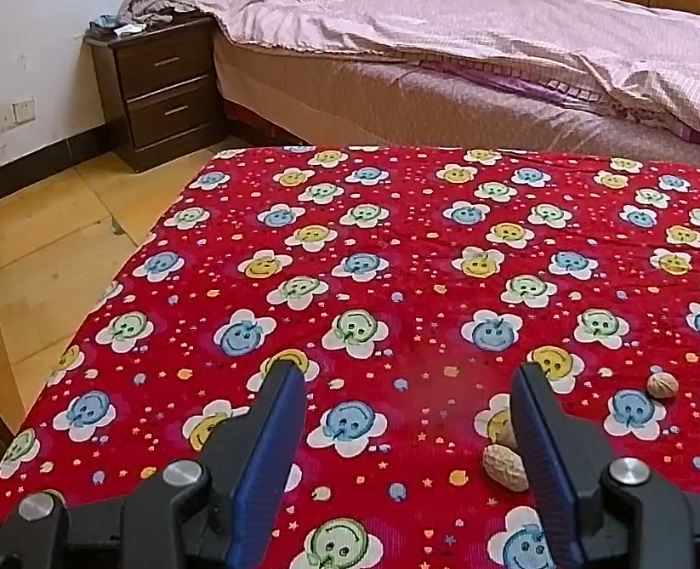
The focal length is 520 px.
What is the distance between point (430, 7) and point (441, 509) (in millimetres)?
1814

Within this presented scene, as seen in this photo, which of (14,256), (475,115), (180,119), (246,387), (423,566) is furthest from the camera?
(180,119)

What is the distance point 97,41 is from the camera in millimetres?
1608

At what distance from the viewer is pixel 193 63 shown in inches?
69.55

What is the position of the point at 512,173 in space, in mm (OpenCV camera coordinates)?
(159, -109, 490)

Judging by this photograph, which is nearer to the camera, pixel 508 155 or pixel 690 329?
pixel 690 329

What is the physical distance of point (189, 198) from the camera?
48.9cm

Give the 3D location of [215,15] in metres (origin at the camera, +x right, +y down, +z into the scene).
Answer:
(-0.525, -0.975, 1.714)

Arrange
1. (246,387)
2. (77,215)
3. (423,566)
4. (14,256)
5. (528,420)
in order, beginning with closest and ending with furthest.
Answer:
(528,420)
(423,566)
(246,387)
(14,256)
(77,215)

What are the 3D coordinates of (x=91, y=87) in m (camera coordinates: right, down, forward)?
(-1.083, -0.770, 1.849)

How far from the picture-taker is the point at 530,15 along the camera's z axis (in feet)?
4.978

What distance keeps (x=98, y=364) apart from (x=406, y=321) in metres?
0.205

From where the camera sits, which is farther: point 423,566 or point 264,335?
point 264,335

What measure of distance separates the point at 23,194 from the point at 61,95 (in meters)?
0.418

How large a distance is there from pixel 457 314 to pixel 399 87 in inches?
39.94

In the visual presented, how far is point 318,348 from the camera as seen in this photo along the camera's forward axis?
1.053 feet

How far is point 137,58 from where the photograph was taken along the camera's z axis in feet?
5.323

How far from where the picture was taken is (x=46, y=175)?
1878 mm

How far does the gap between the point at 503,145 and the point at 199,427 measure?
97.4 centimetres

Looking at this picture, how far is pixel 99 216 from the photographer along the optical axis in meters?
1.610

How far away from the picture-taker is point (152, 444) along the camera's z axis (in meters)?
0.268

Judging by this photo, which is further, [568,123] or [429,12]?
[429,12]

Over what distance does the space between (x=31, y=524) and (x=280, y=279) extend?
0.313 meters
